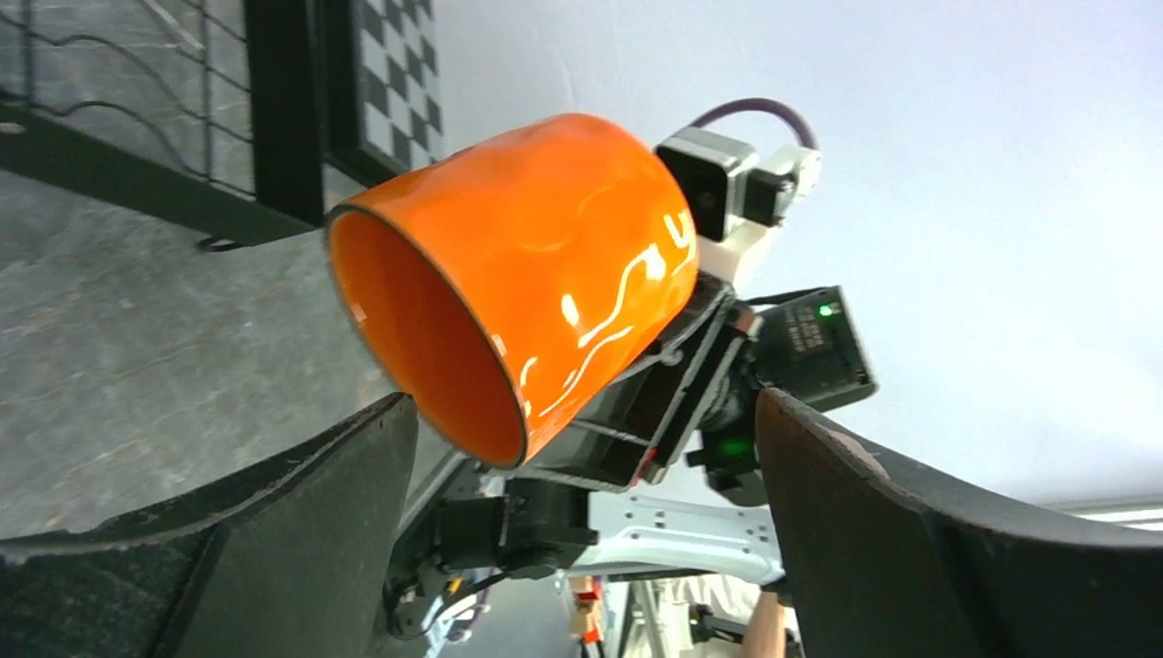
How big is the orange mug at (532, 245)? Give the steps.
Actual size ≈ 10.3 cm
Edge pixels: (388, 373), (644, 147)
Size in pixels = √((644 − 388)² + (373 − 147)²) = 341 px
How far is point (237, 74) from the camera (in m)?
0.382
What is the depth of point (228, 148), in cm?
36.6
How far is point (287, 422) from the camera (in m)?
0.401
